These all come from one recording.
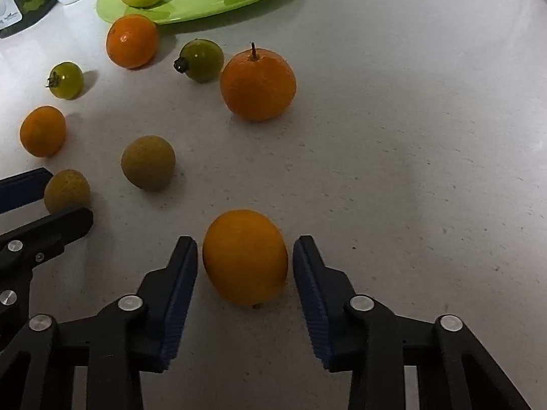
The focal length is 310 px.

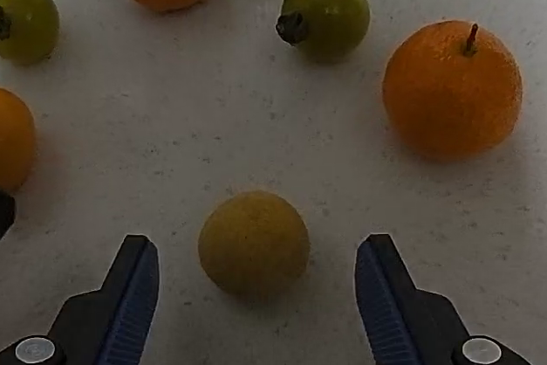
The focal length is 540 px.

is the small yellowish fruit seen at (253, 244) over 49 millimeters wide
No
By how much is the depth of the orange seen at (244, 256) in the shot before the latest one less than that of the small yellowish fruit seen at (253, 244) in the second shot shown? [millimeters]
22 millimeters
